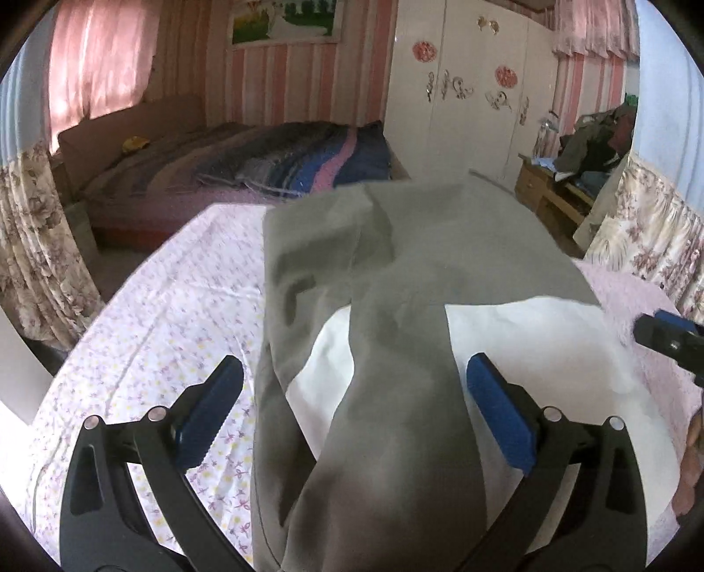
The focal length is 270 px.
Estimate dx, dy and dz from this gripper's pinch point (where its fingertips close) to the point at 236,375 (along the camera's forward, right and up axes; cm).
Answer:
(-3.4, -4.6, -0.2)

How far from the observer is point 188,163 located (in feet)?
4.11

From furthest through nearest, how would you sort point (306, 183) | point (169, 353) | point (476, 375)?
point (306, 183) → point (169, 353) → point (476, 375)

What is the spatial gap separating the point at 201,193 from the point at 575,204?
6.746 ft

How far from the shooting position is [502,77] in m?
1.68

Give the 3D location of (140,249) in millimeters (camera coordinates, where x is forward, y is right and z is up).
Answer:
(1386, -1396, 217)

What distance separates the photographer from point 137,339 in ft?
0.58

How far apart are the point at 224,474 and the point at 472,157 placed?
9.072 feet

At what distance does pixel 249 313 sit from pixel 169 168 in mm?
1585

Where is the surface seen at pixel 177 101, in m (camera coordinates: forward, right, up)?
(2.145, -2.037, 2.109)

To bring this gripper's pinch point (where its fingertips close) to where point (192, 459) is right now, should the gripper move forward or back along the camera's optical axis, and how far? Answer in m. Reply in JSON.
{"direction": "back", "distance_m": 0.075}

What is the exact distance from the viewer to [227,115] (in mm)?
2722

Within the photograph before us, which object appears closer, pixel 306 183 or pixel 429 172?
pixel 306 183

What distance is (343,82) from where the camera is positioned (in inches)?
95.17

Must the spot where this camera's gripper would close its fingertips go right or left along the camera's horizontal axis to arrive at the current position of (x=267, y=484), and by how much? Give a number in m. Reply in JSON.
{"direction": "left", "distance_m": 0.044}

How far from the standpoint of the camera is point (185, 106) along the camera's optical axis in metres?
2.30

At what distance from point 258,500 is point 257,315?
0.487 feet

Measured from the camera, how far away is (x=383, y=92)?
2449 millimetres

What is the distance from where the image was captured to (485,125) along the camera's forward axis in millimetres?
2007

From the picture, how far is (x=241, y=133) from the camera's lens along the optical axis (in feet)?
6.55

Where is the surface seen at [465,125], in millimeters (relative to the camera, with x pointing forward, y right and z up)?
(2047, 1047, 1443)

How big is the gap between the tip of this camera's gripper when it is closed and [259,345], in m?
0.10

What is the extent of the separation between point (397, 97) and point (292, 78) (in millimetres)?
1357

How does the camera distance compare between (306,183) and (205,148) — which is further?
(205,148)

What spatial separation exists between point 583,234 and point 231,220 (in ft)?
4.59

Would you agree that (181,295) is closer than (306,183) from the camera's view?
Yes

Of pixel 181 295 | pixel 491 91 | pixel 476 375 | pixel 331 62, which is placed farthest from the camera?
pixel 331 62
